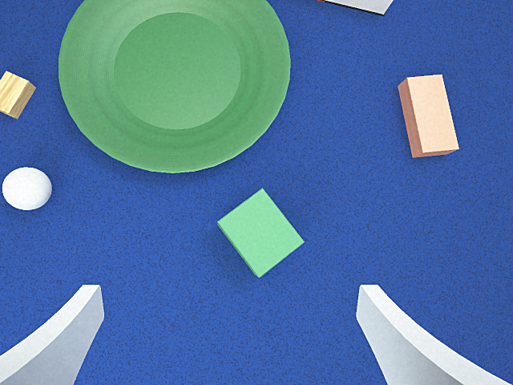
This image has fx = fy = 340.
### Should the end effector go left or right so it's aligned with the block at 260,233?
Right

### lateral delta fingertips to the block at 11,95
21.7 centimetres left

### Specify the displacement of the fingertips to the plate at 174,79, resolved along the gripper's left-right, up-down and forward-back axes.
5.8 centimetres left, 8.5 centimetres up, 26.4 centimetres forward

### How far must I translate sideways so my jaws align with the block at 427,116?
19.7 centimetres right

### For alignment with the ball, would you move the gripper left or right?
Left

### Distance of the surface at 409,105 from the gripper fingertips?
31.3 centimetres

